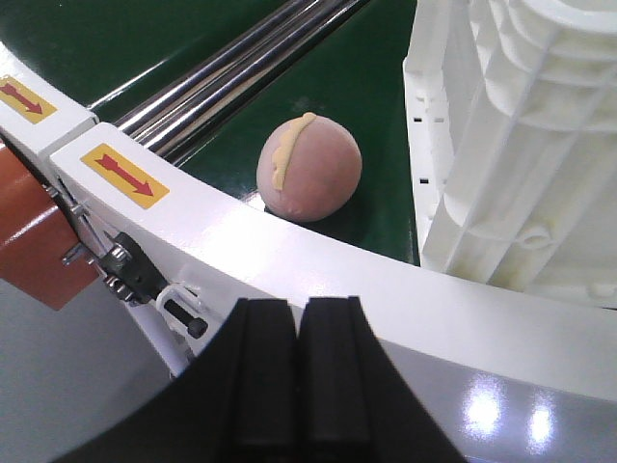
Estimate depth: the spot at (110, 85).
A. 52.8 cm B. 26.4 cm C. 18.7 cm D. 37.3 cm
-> A.
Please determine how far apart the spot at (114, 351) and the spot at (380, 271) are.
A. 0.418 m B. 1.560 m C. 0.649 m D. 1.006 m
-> D.
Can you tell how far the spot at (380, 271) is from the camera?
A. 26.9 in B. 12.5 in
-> B.
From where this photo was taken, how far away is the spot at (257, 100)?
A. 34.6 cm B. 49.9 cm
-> B.
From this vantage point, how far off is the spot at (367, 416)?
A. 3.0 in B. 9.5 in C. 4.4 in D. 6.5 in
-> A.
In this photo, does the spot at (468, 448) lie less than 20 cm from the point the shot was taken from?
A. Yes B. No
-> B.
